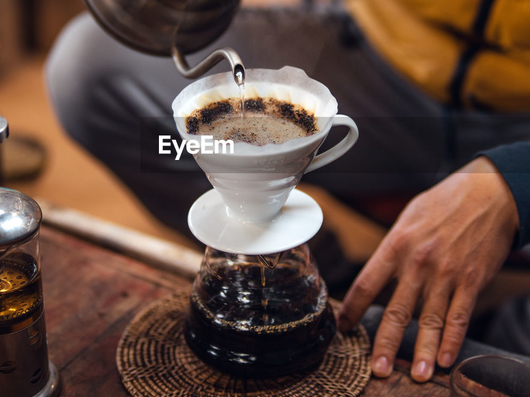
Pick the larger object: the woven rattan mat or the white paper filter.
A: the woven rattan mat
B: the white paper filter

A

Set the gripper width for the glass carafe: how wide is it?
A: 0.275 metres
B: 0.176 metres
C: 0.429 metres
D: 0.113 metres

D

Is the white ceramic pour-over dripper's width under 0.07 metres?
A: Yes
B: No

B

